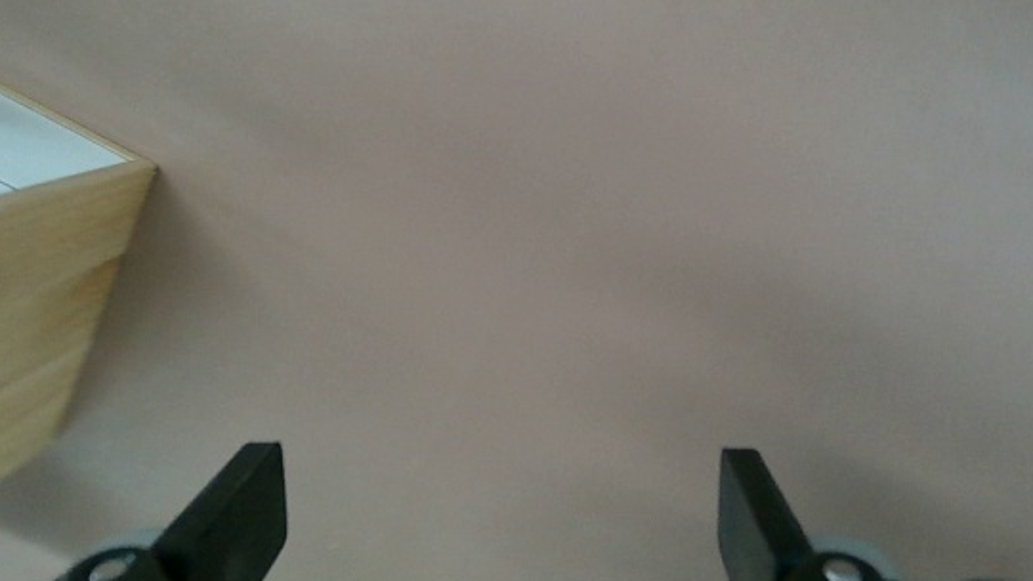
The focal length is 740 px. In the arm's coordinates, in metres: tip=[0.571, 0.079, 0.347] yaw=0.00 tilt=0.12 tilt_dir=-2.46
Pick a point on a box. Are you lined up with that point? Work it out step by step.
Box: at (29, 287)
Going straight down, the gripper lands at: (583, 187)
Offset right in the image ≈ -0.336 m
Offset up in the image ≈ -0.048 m
Image right, in the arm's axes = (cos(yaw), sin(yaw)) = (cos(0.00), sin(0.00)) = (1.000, 0.000)
Image up, in the arm's axes = (-sin(yaw), cos(yaw)) = (0.000, 1.000)
Move = offset right × image right + offset up × image up = -0.336 × (1.000, 0.000) + (-0.048) × (0.000, 1.000) = (-0.336, -0.048) m
Goal = tip + move = (0.571, 0.079) + (-0.336, -0.048) = (0.235, 0.031) m
Distance to move = √((-0.336)² + (-0.048)²) = 0.339 m
Lined up (within 0.02 m)? 0.339 ≥ 0.02, so no
